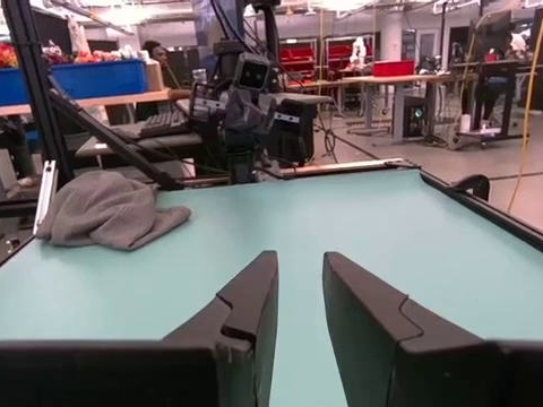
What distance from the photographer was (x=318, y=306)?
0.389 metres

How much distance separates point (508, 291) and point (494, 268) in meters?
0.051

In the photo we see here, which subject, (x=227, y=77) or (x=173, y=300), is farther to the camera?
(x=227, y=77)

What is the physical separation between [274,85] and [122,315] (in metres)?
0.435

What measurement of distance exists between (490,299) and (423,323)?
384 mm

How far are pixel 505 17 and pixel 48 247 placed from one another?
4.849 metres

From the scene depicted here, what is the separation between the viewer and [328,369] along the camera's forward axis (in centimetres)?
30.9

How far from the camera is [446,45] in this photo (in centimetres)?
427.5

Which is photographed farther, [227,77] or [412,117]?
[412,117]

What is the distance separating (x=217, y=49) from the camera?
615 mm

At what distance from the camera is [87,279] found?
18.61 inches

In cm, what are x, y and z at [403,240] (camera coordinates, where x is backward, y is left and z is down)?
(-52.8, -18.9, 5.3)

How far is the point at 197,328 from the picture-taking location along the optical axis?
0.201 ft

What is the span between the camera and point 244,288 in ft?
0.253

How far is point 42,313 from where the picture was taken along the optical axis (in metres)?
0.407

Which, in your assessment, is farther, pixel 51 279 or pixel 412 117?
pixel 412 117

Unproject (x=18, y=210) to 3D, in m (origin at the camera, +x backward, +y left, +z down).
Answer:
(-0.785, 0.555, 0.016)

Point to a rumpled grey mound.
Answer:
(109, 211)
